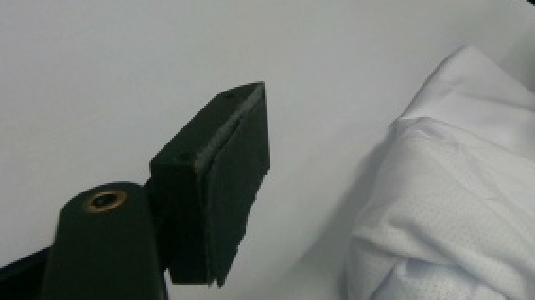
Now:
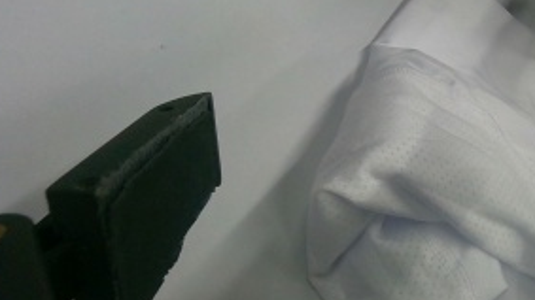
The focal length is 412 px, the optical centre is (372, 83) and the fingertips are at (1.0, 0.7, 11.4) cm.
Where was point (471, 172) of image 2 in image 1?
[471, 220]
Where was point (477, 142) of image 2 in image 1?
[478, 197]
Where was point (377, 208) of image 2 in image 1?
[397, 251]
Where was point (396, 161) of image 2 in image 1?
[408, 212]
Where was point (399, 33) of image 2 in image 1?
[421, 108]
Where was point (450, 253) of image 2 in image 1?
[462, 290]
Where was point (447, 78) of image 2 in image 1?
[451, 141]
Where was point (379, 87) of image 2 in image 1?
[398, 154]
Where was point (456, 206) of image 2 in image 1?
[462, 250]
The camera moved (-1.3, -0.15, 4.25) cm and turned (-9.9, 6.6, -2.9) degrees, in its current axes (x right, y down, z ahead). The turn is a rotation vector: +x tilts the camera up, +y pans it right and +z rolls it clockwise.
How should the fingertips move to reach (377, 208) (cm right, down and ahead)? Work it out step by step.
Match in image 1: (397, 251)
Lens distortion: small
Corrected for the turn = (397, 251) rotated by (9.9, -6.6, 2.9) degrees = (343, 173)
Parallax in y = 173 - 208 = -35 px
Pixels from centre = 173 - 83 = 90 px
Depth = (focal length × move down - pixels from centre × move ahead) / parallax = (412 × (-0.15) - 90 × 4.25) / (-35) = (-61.8 - 382.5) / (-35) = -444.3 / (-35) = 12.7 cm
Right of the camera = (x - centre x) × depth / focal length = (377 - 372) × 12.7 / 412 = 0.2 cm
Down from the camera = (y - centre y) × depth / focal length = (208 - 83) × 12.7 / 412 = 3.9 cm
From the fingertips = (right, down, depth) - fingertips = (0.2, 3.9, 12.7) - (1.0, 0.7, 11.4) = (-0.8, 3.2, 1.3) cm
Would the fingertips close on that exact spot? no
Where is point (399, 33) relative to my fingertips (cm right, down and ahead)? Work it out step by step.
Match in image 1: (421, 108)
Lens distortion: small
Corrected for the turn = (421, 108) rotated by (9.9, -6.6, 2.9) degrees = (374, 38)
Parallax in x = 374 - 399 = -25 px
Pixels from centre = 374 - 372 = 2 px
Depth = (focal length × move right - pixels from centre × move ahead) / parallax = (412 × (-1.3) - 2 × 4.25) / (-25) = (-535.6 - 8.5) / (-25) = -544.1 / (-25) = 21.8 cm
Right of the camera = (x - centre x) × depth / focal length = (399 - 372) × 21.8 / 412 = 1.4 cm
Down from the camera = (y - centre y) × depth / focal length = (33 - 83) × 21.8 / 412 = -2.6 cm
From the fingertips = (right, down, depth) - fingertips = (1.4, -2.6, 21.8) - (1.0, 0.7, 11.4) = (0.4, -3.3, 10.4) cm
Would the fingertips close on that exact spot? no
